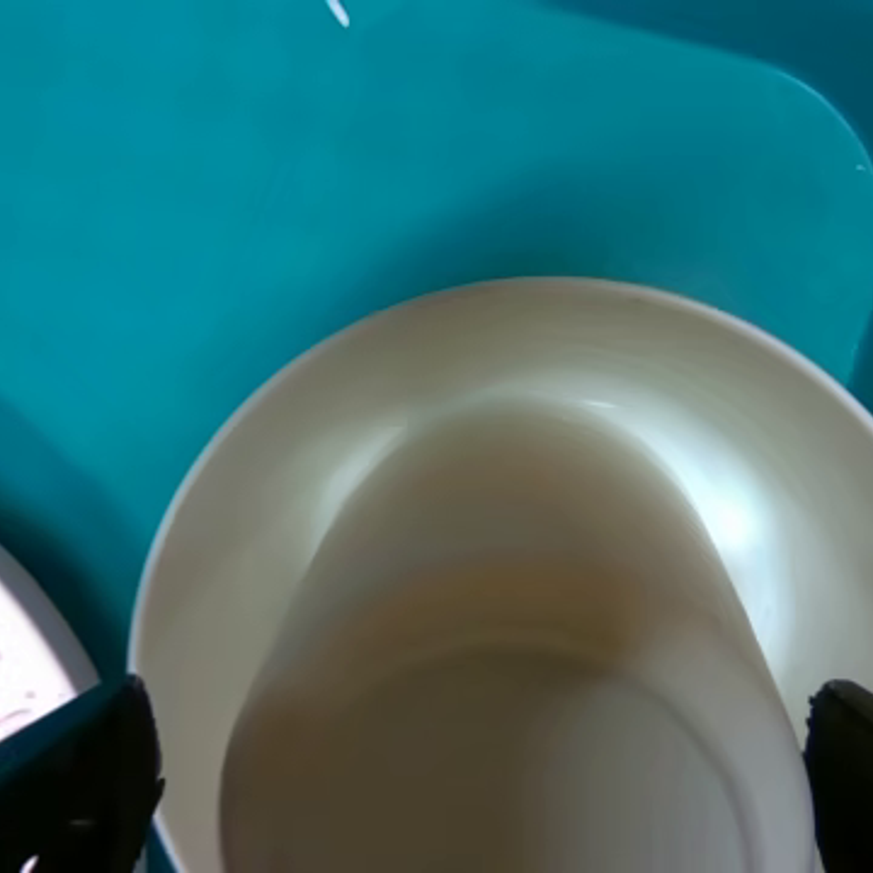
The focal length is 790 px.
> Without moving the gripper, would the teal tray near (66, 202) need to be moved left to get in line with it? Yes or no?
No.
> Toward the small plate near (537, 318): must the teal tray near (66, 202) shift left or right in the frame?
right
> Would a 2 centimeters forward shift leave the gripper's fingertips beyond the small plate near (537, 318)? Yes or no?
No.
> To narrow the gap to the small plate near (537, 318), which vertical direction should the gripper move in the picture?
up
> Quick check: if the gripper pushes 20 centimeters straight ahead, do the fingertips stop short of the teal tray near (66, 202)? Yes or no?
No.
